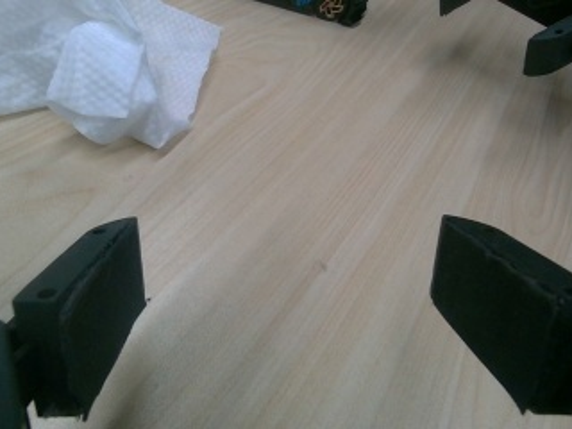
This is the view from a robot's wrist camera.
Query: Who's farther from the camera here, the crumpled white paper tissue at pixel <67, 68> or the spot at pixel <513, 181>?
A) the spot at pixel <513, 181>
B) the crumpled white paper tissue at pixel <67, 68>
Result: A
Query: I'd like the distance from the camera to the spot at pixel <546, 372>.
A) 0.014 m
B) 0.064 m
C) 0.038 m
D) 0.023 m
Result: B
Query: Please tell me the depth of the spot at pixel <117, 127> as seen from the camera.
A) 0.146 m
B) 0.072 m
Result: A
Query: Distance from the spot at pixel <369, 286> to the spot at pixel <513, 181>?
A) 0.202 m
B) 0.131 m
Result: B
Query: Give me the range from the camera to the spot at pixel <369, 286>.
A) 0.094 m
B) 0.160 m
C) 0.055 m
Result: B
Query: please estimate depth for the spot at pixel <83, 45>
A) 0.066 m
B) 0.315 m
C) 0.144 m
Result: C
